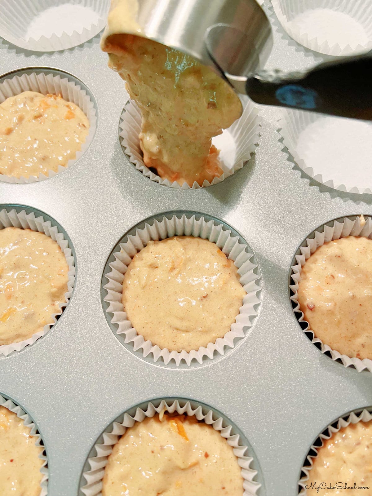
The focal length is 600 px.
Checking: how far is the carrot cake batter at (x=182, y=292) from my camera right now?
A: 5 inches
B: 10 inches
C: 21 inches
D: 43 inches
B
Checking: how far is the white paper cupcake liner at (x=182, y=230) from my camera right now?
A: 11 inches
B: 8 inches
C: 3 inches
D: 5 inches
A
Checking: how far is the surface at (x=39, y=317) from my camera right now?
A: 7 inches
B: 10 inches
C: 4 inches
B
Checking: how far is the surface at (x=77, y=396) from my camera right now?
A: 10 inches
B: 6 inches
A
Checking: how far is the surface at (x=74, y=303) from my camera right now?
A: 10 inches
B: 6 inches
A
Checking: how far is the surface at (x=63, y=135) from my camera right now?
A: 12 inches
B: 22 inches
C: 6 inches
A
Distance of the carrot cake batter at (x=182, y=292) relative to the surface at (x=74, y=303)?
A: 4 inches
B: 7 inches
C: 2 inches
C
